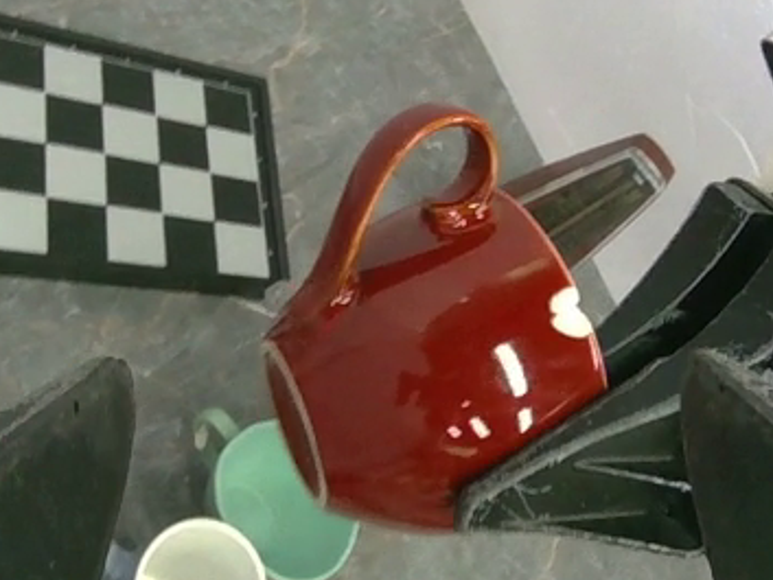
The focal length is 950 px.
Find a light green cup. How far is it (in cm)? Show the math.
Pixel: (301, 537)
Endpoints: (201, 413), (330, 576)
Apparent size = sqrt((330 - 201)^2 + (576 - 413)^2) = 208 px
True size ≈ 11.9 cm
Distance from the camera = focal length * true size / apparent size = 950 * 11.9 / 208 = 54.4 cm
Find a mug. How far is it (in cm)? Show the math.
Pixel: (430, 340)
Endpoints: (275, 405), (554, 250)
Apparent size = sqrt((554 - 275)^2 + (405 - 250)^2) = 319 px
True size ≈ 9.5 cm
Distance from the camera = focal length * true size / apparent size = 950 * 9.5 / 319 = 28.3 cm
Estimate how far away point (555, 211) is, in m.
0.685
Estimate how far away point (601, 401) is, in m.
0.267
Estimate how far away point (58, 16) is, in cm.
64.5
